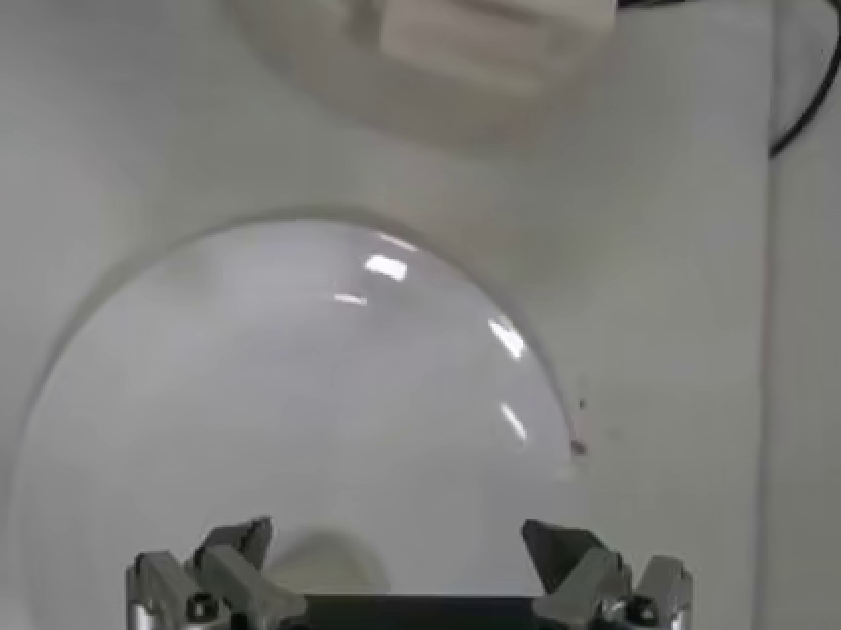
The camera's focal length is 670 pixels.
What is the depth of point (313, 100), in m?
0.427
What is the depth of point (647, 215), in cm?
47.9
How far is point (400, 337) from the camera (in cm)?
41.0
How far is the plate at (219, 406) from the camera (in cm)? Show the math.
True size ≈ 31.9 cm
Opposite edges: (19, 550), (539, 348)
Size in the image = √((539 − 19)² + (550 − 348)²) = 558 px
Distance from the camera = focal length × true size ÷ size in the image = 670 × 31.9 ÷ 558 = 38.3 cm
